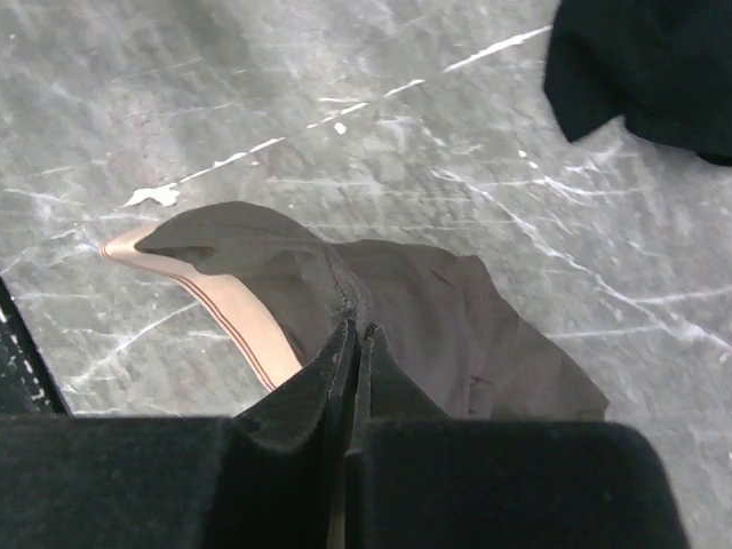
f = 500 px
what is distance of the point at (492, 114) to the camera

~32.4 centimeters

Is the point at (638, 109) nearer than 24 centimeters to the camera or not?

Nope

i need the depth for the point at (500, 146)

~32.7 centimeters

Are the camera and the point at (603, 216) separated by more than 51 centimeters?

Nope

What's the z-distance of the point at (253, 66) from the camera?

~32.2 centimeters

